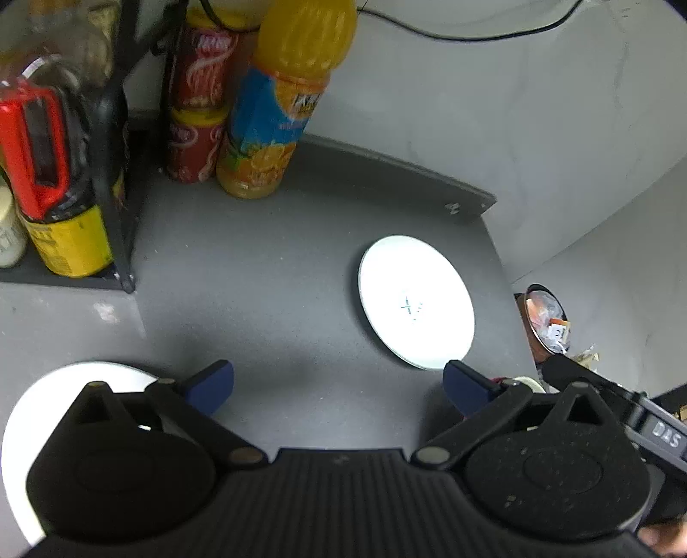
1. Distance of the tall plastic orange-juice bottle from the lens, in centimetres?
approx. 24.0 centimeters
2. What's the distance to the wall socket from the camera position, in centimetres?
not in the image
